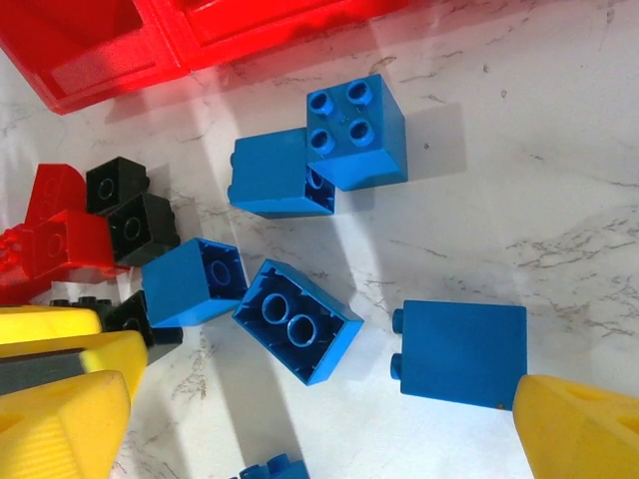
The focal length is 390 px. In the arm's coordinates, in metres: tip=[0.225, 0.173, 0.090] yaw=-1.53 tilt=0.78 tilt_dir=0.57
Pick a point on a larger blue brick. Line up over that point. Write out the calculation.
Larger blue brick: at (462, 354)
Spot straight below the gripper: (386, 374)
Offset right in the image ≈ 0.026 m
Offset up in the image ≈ 0.008 m
Image right, in the arm's axes = (cos(yaw), sin(yaw)) = (cos(-1.53), sin(-1.53)) = (0.041, -0.999)
Image up, in the arm's axes = (-sin(yaw), cos(yaw)) = (0.999, 0.041)
Move = offset right × image right + offset up × image up = 0.026 × (0.041, -0.999) + 0.008 × (0.999, 0.041) = (0.009, -0.026) m
New position = tip + move = (0.225, 0.173) + (0.009, -0.026) = (0.234, 0.147) m
Length of the move = √(0.009² + (-0.026)²) = 0.028 m
Lined up before moving (within 0.02 m)? 0.028 ≥ 0.02, so no
